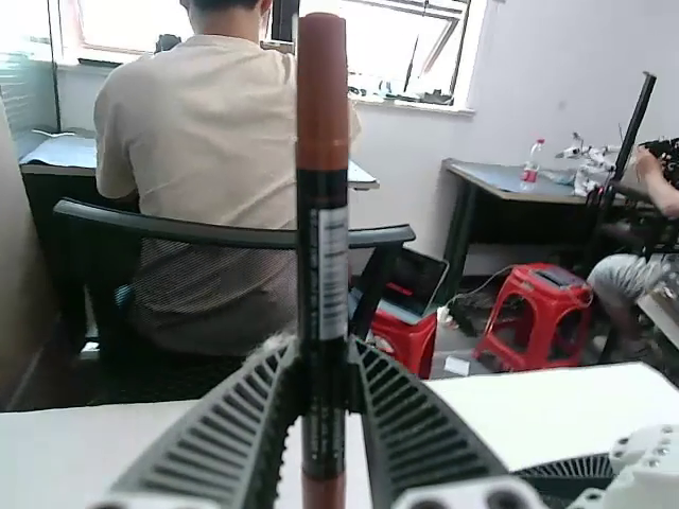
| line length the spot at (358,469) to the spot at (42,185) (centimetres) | 123 |
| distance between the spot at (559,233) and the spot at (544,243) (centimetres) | 8 |
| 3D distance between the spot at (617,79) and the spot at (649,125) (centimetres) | 33 |
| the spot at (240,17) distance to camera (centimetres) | 82 |
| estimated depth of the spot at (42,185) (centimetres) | 130 |
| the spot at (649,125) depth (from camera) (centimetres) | 252 |
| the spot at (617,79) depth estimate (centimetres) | 241 |
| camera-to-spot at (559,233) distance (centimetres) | 234 |
